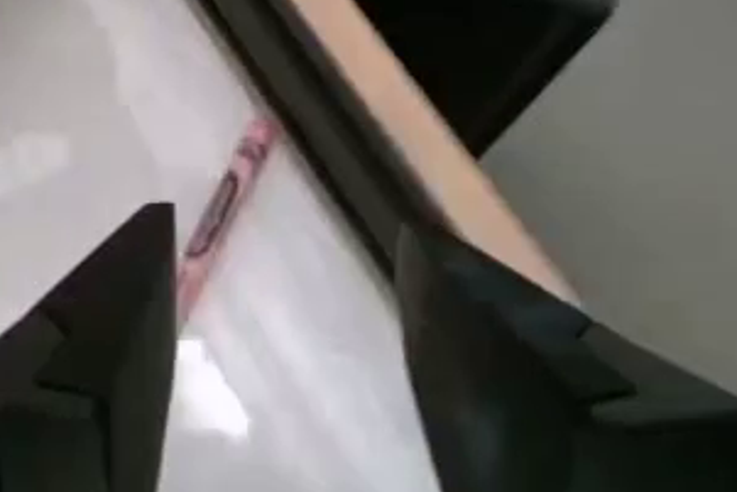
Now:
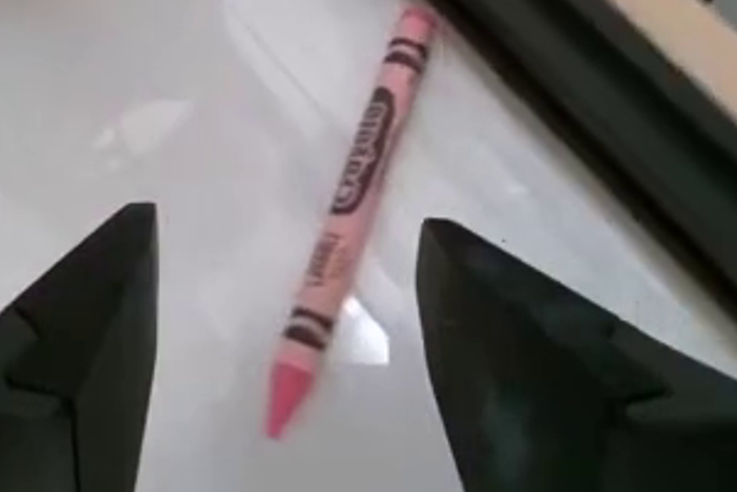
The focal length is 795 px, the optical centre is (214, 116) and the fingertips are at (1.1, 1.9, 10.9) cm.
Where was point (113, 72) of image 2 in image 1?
[31, 132]
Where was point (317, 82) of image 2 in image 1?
[181, 158]
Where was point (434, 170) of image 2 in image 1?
[264, 238]
